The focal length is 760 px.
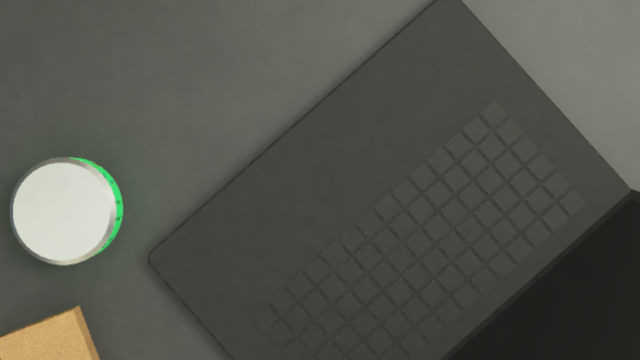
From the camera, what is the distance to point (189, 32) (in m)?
0.623

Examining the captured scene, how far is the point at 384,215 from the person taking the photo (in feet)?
2.045

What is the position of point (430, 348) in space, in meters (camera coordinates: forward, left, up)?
(0.629, -0.089, -0.136)

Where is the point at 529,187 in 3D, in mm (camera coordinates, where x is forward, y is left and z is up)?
(630, -168, -5)

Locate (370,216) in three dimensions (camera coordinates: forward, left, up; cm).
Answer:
(62.3, -4.0, -3.0)

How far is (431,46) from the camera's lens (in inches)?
24.56

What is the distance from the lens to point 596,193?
0.635 metres

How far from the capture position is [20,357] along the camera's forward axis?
0.600 meters

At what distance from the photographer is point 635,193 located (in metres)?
0.630

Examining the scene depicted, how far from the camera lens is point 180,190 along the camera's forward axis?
62.5 centimetres

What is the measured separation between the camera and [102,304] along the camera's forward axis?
623mm

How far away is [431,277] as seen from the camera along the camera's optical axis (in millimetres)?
628
